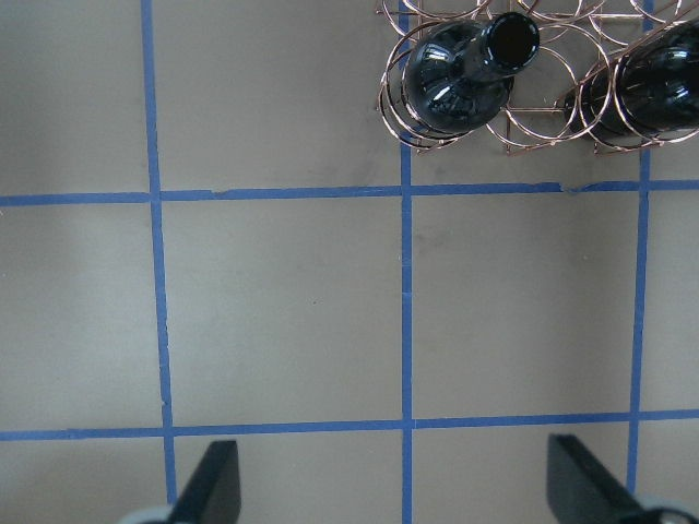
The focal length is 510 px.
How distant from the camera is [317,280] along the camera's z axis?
506 millimetres

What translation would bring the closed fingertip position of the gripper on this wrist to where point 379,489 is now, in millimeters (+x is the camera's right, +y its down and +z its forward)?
(17, 180, 370)

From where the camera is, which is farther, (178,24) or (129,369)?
(129,369)

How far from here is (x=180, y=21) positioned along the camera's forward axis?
0.478 metres

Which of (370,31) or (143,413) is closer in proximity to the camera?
(370,31)

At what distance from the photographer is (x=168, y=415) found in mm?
518

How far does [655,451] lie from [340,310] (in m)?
0.367

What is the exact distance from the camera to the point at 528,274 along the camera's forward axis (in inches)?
20.12

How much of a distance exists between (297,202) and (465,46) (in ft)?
0.809

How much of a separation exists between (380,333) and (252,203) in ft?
0.595

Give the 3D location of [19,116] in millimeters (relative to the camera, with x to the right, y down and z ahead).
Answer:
(-318, -140, 483)

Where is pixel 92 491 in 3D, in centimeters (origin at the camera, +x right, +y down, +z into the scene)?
(-26.9, 23.8, 52.4)

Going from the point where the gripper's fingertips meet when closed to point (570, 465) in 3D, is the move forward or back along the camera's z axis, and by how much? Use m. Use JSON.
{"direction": "back", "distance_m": 0.031}

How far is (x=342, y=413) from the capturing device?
521 mm

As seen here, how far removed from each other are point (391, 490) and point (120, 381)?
300 millimetres

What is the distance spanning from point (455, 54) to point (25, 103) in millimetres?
415

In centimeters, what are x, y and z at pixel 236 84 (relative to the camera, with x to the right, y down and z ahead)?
(-11.0, -17.0, 48.5)

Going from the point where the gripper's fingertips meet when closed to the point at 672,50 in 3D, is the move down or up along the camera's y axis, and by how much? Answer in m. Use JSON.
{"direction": "up", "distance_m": 0.199}

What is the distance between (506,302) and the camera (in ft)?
1.685

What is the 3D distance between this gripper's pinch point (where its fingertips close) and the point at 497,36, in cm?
19.1

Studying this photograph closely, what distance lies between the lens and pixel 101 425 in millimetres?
517

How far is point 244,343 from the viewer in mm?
511

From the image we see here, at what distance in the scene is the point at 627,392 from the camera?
0.526 m

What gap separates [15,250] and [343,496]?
16.22 inches
